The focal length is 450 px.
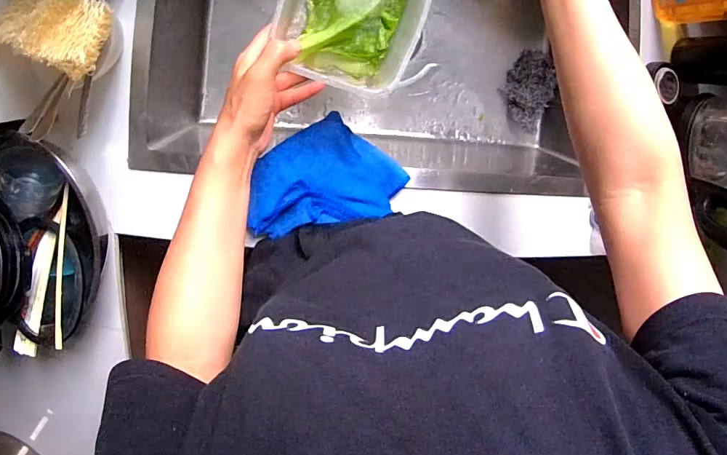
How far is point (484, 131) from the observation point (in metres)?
0.720

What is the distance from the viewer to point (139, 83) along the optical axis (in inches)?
17.18

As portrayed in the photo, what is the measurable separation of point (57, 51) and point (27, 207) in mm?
212

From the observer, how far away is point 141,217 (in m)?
0.490

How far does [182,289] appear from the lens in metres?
0.331

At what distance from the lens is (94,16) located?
1.056 ft

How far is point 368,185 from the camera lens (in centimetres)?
48.6

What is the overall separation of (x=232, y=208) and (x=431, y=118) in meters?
0.433

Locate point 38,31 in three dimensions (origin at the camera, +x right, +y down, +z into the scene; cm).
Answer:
(-28.0, -15.7, 28.3)

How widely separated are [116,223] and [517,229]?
0.490 metres

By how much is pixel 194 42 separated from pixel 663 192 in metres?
0.625

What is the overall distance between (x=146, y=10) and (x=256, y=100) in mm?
215

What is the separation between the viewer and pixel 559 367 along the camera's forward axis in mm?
211

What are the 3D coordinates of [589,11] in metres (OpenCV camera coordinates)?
(0.177, -0.156, 0.281)

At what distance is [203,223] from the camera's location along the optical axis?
1.132 feet

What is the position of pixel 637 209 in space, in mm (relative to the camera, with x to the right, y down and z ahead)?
(186, -5, 265)

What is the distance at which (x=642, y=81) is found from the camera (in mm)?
279
